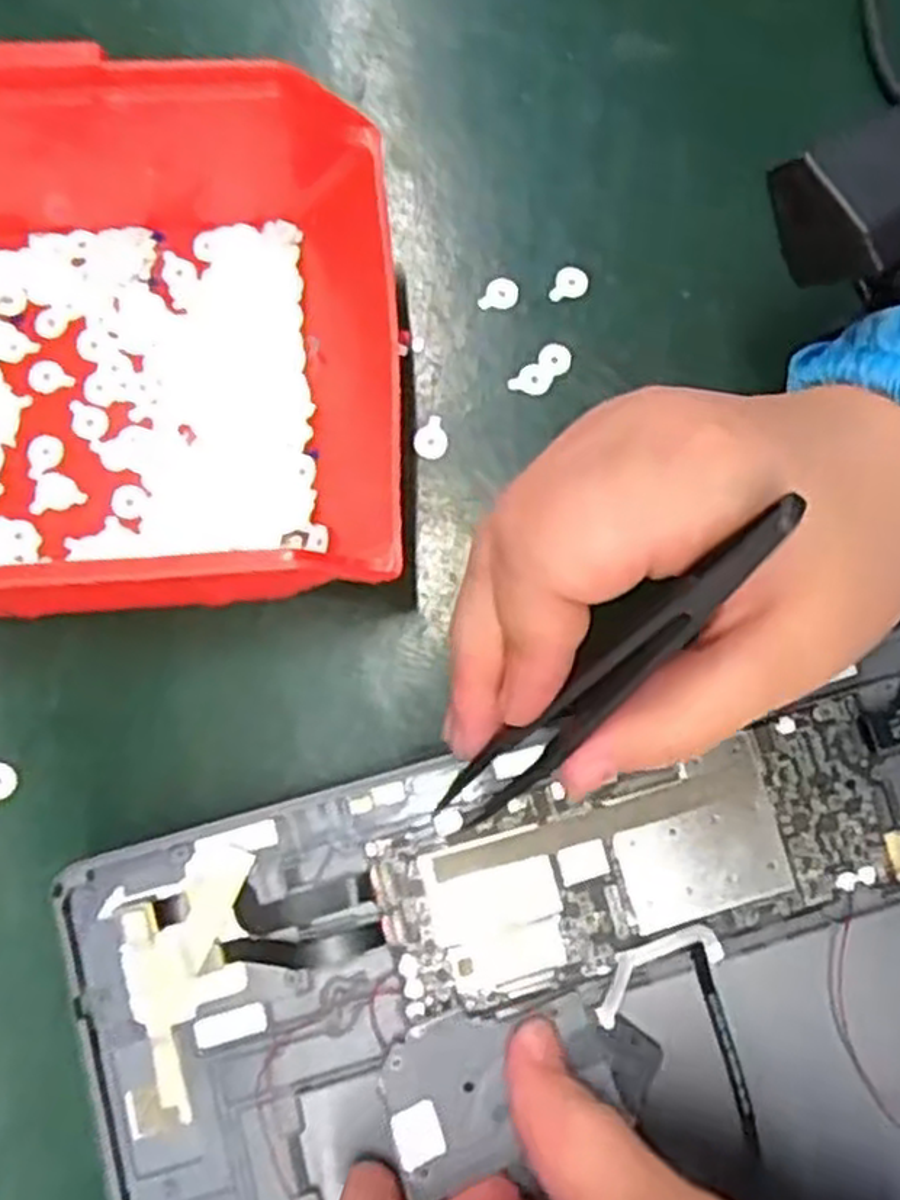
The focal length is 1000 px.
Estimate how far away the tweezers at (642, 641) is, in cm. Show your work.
Edges: (461, 824), (801, 496)
Physical size across the line of sight ≈ 9.5 cm
Size in the image = √((801 − 461)² + (824 − 496)²) = 472 px
Depth = focal length × physical size / size in the image = 1000 × 9.5 / 472 = 20.1 cm
